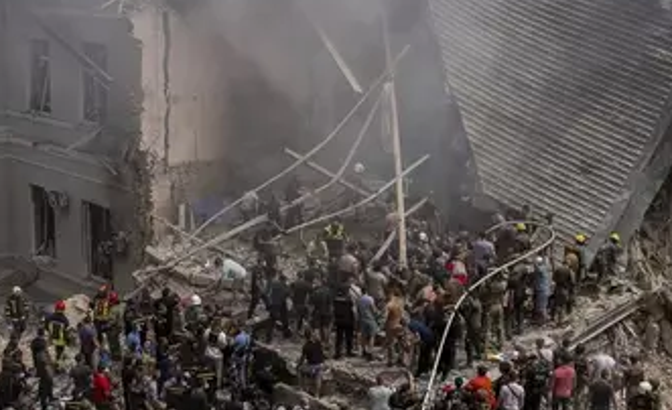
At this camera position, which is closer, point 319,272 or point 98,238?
point 319,272

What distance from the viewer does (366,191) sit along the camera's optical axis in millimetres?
23293

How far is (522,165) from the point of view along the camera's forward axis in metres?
22.8

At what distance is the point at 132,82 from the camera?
24.5 m

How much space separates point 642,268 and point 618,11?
5.49m

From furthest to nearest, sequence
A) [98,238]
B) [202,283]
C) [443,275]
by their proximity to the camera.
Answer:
[98,238] > [202,283] > [443,275]

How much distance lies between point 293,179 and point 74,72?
17.9ft

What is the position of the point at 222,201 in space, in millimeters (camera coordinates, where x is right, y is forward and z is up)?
(-2191, 25451, 59)

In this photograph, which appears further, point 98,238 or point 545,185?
point 98,238

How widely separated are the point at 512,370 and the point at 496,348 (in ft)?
6.16

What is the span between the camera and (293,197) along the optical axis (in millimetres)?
23525

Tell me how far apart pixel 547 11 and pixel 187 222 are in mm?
7924

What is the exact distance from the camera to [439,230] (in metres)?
22.0

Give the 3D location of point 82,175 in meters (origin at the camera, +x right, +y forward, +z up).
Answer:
(-5.08, 26.49, 0.59)

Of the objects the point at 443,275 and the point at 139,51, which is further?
the point at 139,51

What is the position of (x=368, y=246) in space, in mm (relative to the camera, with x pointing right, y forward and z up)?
(540, 21759, -690)

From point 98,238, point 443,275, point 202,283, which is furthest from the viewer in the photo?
point 98,238

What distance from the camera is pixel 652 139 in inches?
864

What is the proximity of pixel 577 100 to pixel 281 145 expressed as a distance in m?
6.14

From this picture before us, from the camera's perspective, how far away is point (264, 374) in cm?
1707

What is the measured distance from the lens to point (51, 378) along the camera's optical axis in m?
18.5

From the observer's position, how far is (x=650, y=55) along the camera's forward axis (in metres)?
22.9

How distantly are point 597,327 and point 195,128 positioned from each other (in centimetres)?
995
